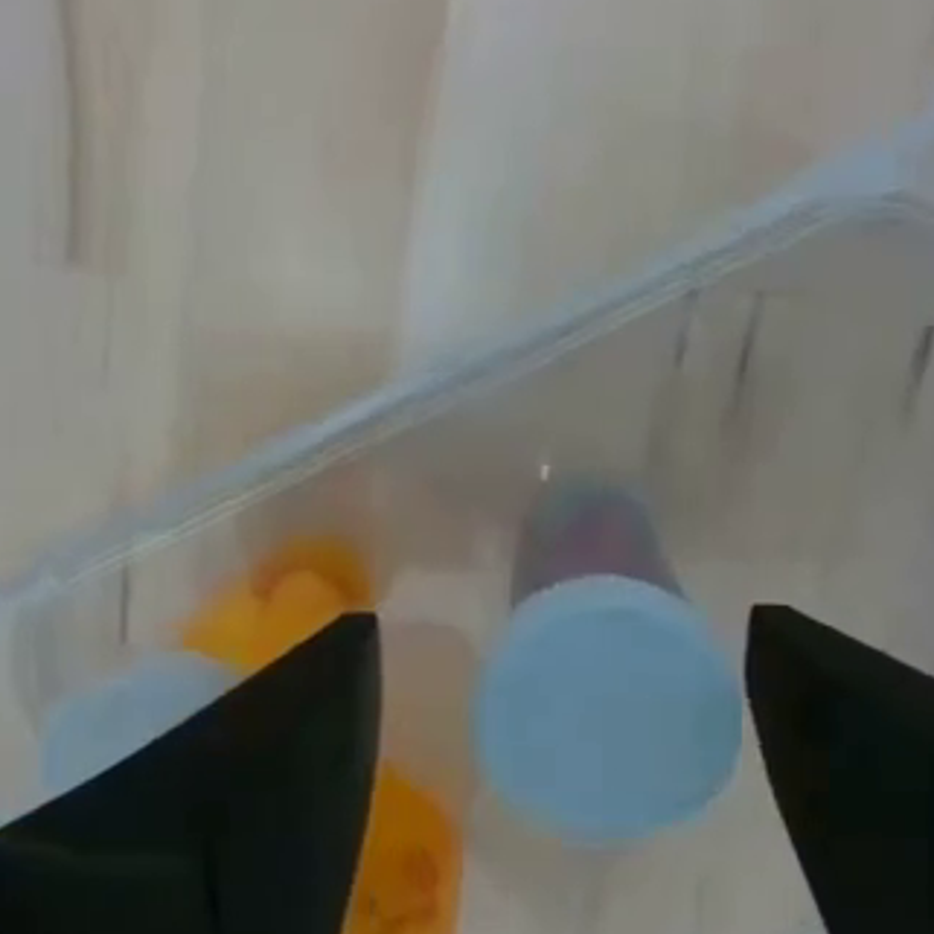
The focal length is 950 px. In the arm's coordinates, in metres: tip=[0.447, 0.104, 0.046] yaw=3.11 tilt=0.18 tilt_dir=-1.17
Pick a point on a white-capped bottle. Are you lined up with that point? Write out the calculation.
White-capped bottle: at (606, 702)
Where the gripper would land: (558, 650)
Gap right in the image ≈ 0.004 m
Gap up in the image ≈ 0.004 m
Image right, in the arm's axes = (cos(yaw), sin(yaw)) = (cos(3.11), sin(3.11)) = (-1.000, 0.032)
Image up, in the arm's axes = (-sin(yaw), cos(yaw)) = (-0.032, -1.000)
Move = gap right * image right + gap up * image up = 0.004 * (-1.000, 0.032) + 0.004 * (-0.032, -1.000) = (-0.004, -0.004) m
New position = tip + move = (0.447, 0.104) + (-0.004, -0.004) = (0.443, 0.100) m
Length of the move = sqrt((-0.004)^2 + (-0.004)^2) = 0.006 m
Lined up (within 0.02 m)? 0.006 < 0.02, so yes
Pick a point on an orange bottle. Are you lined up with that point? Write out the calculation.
Orange bottle: at (295, 606)
Where the gripper would land: (558, 650)
Gap right in the image ≈ -0.040 m
Gap up in the image ≈ -0.006 m, after correcting for the viewing angle (in raw pixels, the point is above the landing spot)
Image right, in the arm's axes = (cos(yaw), sin(yaw)) = (cos(3.11), sin(3.11)) = (-1.000, 0.032)
Image up, in the arm's axes = (-sin(yaw), cos(yaw)) = (-0.032, -1.000)
Move = gap right * image right + gap up * image up = -0.040 * (-1.000, 0.032) + (-0.006) * (-0.032, -1.000) = (0.040, 0.005) m
New position = tip + move = (0.447, 0.104) + (0.040, 0.005) = (0.487, 0.109) m
Length of the move = sqrt(0.040^2 + 0.005^2) = 0.040 m
Lined up (within 0.02 m)? 0.040 >= 0.02, so no
